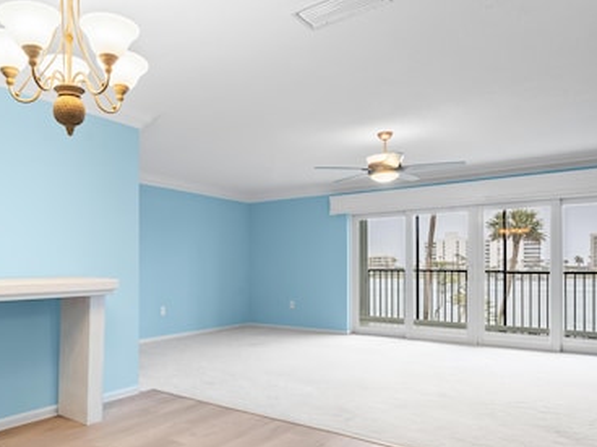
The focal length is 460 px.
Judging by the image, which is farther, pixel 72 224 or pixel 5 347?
pixel 72 224

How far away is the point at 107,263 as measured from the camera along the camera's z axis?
3.32 metres

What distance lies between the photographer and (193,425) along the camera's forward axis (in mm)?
2851

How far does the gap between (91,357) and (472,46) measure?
296 centimetres

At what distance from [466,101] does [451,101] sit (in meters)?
0.11

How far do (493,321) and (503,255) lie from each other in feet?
2.93

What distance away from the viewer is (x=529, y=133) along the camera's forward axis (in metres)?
5.00

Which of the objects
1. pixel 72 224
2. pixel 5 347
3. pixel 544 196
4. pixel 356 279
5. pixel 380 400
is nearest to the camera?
pixel 5 347

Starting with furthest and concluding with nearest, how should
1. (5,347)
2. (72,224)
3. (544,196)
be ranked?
(544,196) → (72,224) → (5,347)

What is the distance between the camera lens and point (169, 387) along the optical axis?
3.69 metres

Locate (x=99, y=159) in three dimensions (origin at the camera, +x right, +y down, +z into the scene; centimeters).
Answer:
(-149, -48, 331)

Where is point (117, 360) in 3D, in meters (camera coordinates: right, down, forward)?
(-1.41, 1.07, 3.35)

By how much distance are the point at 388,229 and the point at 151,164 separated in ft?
12.1

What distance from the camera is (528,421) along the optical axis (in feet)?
10.9

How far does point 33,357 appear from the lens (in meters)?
2.77

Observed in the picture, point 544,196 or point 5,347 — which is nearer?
point 5,347

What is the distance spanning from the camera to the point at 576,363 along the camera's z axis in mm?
5405

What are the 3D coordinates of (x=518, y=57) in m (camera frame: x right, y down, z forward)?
(1.28, -0.98, 3.22)

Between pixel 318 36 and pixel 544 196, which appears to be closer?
pixel 318 36

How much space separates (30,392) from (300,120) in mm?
3089

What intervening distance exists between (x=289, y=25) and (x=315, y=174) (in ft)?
13.6

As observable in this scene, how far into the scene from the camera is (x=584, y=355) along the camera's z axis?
234 inches

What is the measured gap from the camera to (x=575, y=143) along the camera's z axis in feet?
17.9
